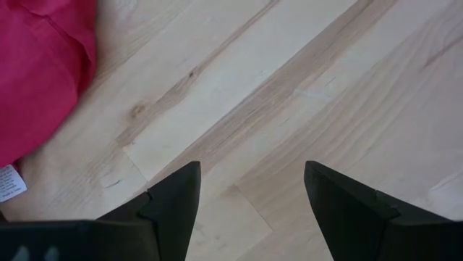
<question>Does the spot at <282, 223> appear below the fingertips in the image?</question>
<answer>Yes.</answer>
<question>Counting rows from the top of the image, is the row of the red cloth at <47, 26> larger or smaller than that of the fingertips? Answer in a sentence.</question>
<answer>The row number is smaller for the red cloth at <47, 26>.</answer>
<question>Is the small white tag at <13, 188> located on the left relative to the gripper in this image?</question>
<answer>Yes.</answer>
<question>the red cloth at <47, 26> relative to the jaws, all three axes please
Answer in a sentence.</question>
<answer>Along the gripper's own axes, the red cloth at <47, 26> is offset from the fingertips by 15.5 cm left, 7.1 cm up and 10.0 cm forward.</answer>
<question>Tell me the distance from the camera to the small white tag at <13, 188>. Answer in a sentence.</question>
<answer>The camera sees the small white tag at <13, 188> at a depth of 21.3 cm.</answer>
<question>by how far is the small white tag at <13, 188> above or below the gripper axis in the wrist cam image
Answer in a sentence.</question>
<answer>In the end effector frame, the vertical misalignment between the approach axis and the small white tag at <13, 188> is 6.5 cm down.</answer>
